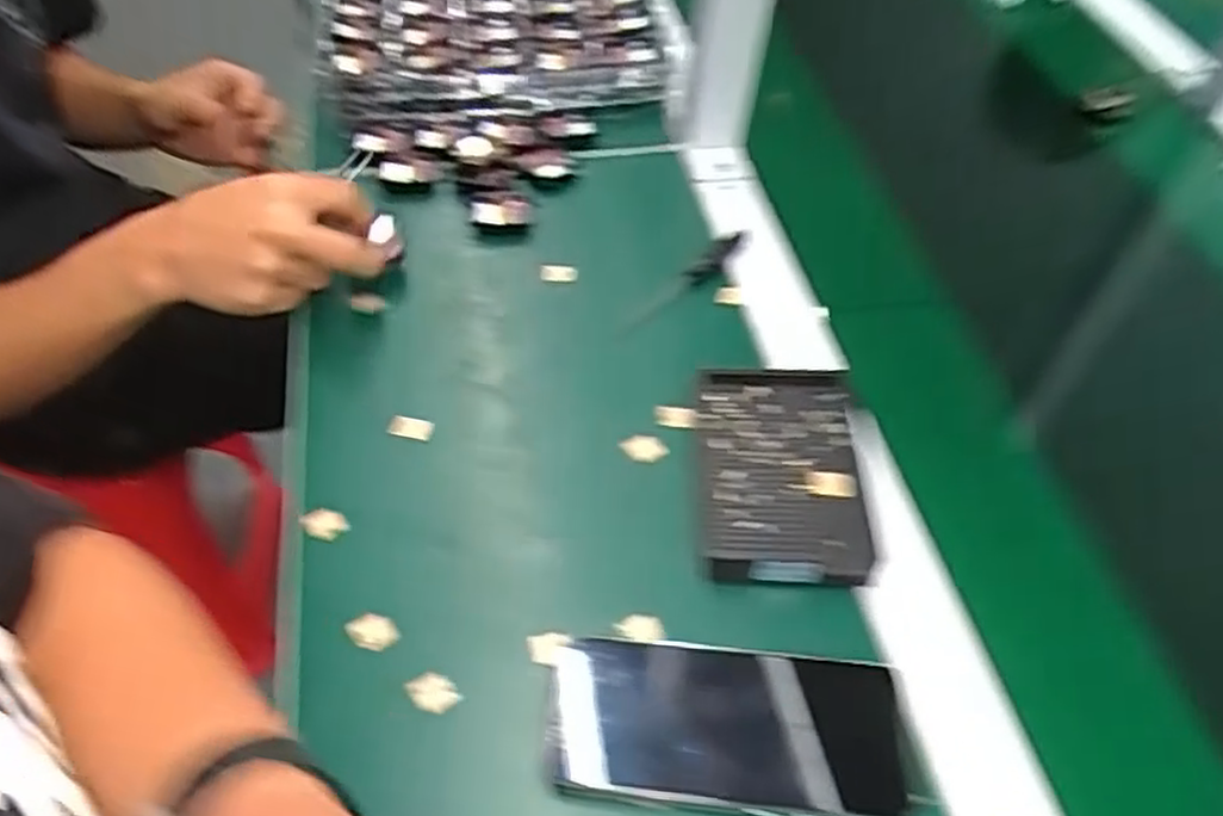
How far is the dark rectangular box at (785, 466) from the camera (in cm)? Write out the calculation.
Opposite edges: (785, 370), (785, 584)
Physical size ≈ 12.1 cm
Apparent size = 584 - 370 = 214 px
Focal length ≈ 870 px
Distance = focal length × physical size / apparent size = 870 × 12.1 / 214 = 49.2 cm
